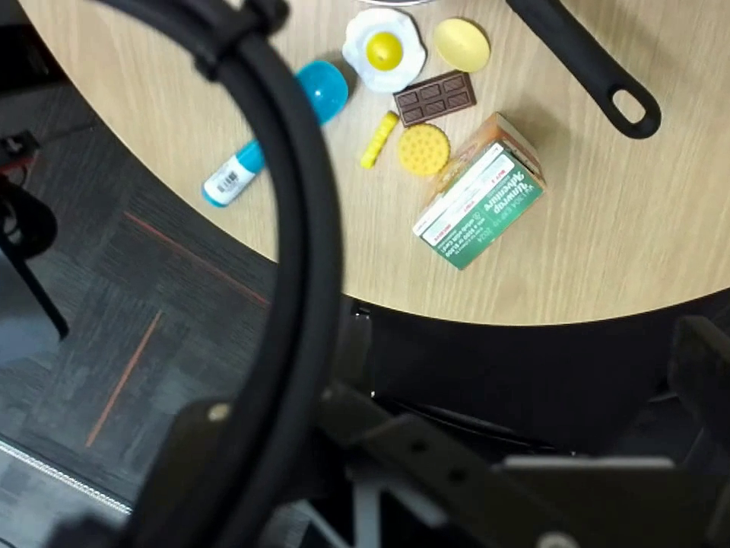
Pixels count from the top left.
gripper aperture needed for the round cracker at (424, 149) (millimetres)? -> Somewhere near 47 millimetres.
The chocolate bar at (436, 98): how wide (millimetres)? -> The chocolate bar at (436, 98): about 33 millimetres.
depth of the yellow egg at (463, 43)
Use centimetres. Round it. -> Depth: 46 centimetres.
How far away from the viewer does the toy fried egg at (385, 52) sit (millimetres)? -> Looks like 466 millimetres.
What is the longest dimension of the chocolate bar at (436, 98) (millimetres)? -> Roughly 66 millimetres at its longest.
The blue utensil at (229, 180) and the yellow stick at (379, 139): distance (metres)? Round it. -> Close to 0.14 metres.
